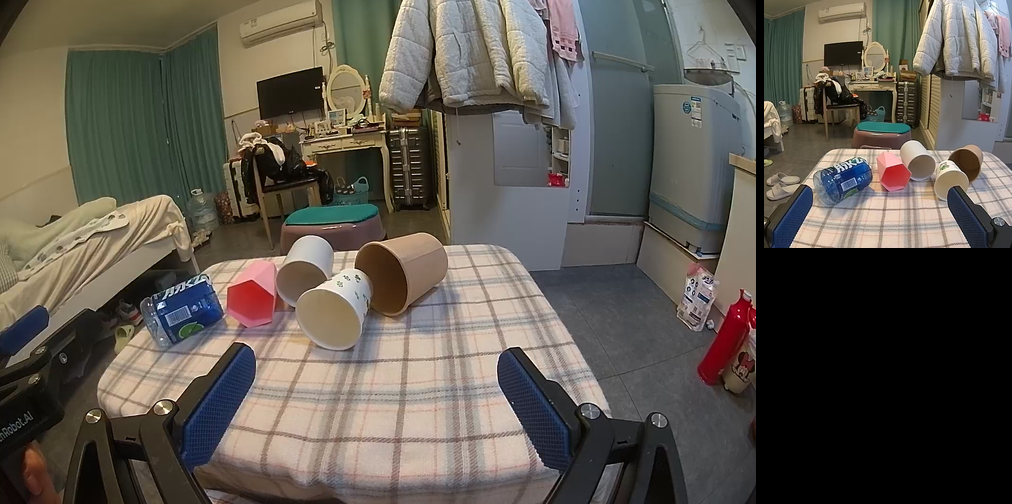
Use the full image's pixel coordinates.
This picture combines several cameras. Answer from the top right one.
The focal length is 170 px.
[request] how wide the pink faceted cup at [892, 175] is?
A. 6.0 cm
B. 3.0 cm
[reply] A
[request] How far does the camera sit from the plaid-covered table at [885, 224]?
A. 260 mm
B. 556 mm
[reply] A
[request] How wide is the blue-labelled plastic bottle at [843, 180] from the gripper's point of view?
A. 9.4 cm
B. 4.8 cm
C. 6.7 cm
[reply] C
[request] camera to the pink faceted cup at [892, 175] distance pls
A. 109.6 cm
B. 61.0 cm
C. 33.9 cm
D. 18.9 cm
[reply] C
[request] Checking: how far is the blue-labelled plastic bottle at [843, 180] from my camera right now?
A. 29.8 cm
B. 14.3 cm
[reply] A
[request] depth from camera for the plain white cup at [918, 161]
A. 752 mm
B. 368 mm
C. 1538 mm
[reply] B
